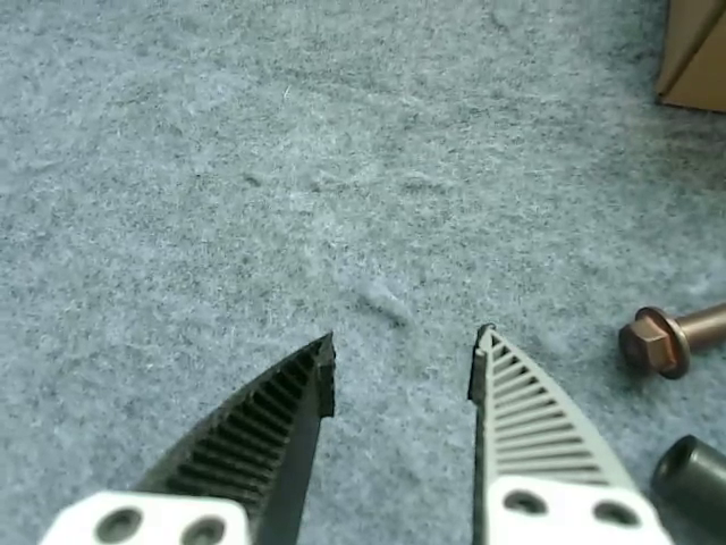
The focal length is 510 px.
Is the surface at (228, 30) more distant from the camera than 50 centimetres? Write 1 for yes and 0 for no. 0
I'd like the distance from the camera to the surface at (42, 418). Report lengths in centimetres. 17.0 centimetres
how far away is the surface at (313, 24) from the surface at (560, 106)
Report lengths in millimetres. 104 millimetres
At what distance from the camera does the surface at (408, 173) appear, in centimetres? 18.0 centimetres
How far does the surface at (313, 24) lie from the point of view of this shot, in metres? 0.210 metres
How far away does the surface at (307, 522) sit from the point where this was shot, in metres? 0.143 metres
